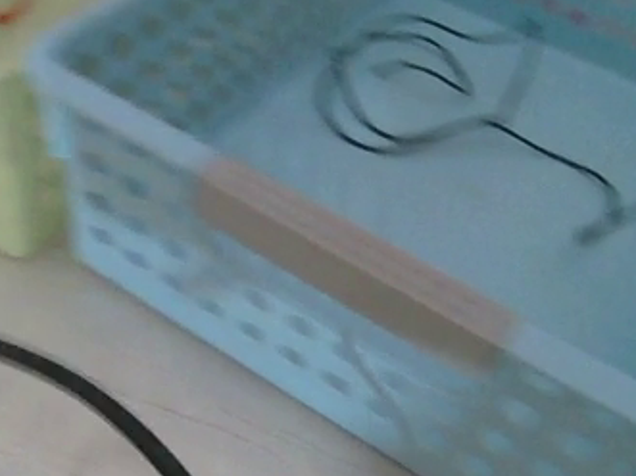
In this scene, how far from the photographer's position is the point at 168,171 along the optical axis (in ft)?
0.619

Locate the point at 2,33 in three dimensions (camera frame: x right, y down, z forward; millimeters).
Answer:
(-145, -94, 343)

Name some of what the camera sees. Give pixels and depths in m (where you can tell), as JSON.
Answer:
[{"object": "blue basket", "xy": [387, 275], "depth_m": 0.166}, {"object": "black cable", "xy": [12, 356]}]

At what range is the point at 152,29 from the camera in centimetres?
24.3

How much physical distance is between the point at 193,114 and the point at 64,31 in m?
0.087

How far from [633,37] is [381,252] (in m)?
0.282

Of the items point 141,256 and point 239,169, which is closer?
point 239,169

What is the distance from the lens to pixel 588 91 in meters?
0.391

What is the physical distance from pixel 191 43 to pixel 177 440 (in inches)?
5.39

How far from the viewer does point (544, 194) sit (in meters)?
0.329

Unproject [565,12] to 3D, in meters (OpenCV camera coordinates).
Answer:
(0.121, -0.110, 0.405)

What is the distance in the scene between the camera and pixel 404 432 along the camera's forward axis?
21.2 centimetres

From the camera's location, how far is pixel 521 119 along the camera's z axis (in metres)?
0.364

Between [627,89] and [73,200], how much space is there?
286 mm

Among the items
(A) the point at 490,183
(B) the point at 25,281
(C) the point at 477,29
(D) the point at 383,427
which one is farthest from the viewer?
(C) the point at 477,29

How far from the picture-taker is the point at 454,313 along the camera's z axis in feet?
0.531

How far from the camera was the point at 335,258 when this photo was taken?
16.8 cm

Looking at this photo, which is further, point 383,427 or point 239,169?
point 383,427
